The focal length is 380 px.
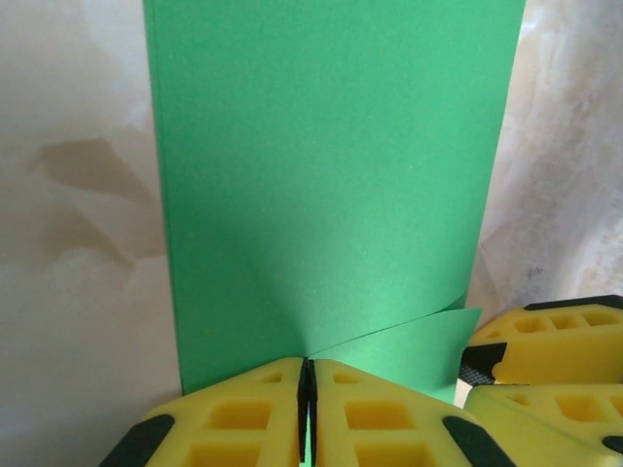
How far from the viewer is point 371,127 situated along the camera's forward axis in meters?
0.09

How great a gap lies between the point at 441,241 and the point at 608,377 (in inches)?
3.29

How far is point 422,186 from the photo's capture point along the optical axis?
4.03 inches

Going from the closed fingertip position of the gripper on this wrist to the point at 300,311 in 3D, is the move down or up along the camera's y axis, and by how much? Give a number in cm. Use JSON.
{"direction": "up", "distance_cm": 1.7}

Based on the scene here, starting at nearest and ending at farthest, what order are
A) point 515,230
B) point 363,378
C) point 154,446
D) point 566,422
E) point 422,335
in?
point 154,446 < point 363,378 < point 566,422 < point 422,335 < point 515,230

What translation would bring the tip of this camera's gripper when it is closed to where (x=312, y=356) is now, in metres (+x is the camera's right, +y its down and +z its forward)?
(0.001, -0.004, 0.003)

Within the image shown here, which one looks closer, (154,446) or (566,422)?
(154,446)

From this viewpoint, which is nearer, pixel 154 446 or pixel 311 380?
pixel 154 446

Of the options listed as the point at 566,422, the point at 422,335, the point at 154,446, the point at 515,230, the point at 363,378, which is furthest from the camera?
the point at 515,230

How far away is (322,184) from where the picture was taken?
0.269ft

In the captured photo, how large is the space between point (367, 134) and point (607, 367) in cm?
12.5

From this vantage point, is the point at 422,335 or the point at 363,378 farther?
the point at 422,335

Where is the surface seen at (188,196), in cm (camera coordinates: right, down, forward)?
(-2.0, -0.7, 6.5)

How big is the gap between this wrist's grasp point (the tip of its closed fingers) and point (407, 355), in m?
0.04

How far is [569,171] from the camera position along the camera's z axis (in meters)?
0.16

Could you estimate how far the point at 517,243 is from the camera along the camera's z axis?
0.15m

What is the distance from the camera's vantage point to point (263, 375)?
0.263ft

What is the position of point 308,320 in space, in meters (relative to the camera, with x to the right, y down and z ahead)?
(0.001, 0.020, 0.091)

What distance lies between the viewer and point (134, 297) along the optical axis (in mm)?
64

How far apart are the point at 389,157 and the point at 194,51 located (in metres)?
0.05

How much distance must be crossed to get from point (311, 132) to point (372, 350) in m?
0.07

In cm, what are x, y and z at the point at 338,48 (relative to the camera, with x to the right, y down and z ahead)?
(0.6, -3.7, 7.4)

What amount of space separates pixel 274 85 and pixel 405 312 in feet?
0.25

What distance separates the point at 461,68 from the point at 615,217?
192mm

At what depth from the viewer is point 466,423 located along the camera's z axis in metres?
0.06

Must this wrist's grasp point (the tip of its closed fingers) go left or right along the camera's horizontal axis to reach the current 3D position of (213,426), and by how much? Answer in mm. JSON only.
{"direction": "left", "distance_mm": 17}

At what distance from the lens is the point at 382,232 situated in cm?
9.8
